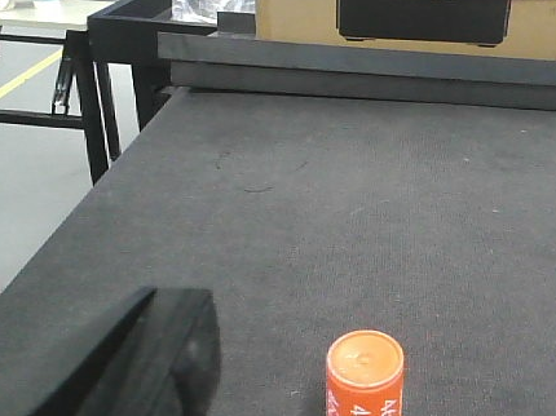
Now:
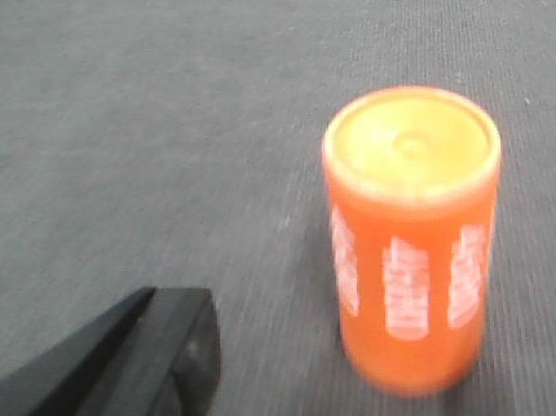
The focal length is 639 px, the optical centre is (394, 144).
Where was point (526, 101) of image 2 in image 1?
[436, 315]
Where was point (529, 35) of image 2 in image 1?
[442, 267]
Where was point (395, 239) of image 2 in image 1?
[355, 404]
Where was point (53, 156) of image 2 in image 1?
hidden
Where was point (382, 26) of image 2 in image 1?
[351, 258]
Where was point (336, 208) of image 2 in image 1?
[330, 389]
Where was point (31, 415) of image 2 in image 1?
on the gripper
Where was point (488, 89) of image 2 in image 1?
[414, 306]
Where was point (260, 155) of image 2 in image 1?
[279, 349]
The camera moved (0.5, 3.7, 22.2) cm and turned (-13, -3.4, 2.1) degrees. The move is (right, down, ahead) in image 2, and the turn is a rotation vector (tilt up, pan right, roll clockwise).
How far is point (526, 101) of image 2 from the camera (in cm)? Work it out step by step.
In image 1: (436, 315)
Lens distortion: small
Without the rotation = (436, 315) rotated by (13, 3.4, -2.1) degrees = (476, 164)
Parallax in y = 164 - 101 = 63 px
Pixels from centre = 164 - 144 = 20 px
Depth = (focal length * move down - pixels from centre * move ahead) / parallax = (639 * 3.7 - 20 * 22.2) / 63 = (2364.3 - 444) / 63 = 1920.3 / 63 = 30.5 cm
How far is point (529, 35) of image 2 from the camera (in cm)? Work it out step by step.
In image 1: (442, 267)
Lens distortion: small
Without the rotation = (442, 267) rotated by (13, 3.4, -2.1) degrees = (481, 118)
Parallax in y = 118 - 35 = 83 px
Pixels from centre = 118 - 144 = -26 px
Depth = (focal length * move down - pixels from centre * move ahead) / parallax = (639 * 3.7 - (-26) * 22.2) / 83 = (2364.3 - (-577.2)) / 83 = 2941.5 / 83 = 35.4 cm
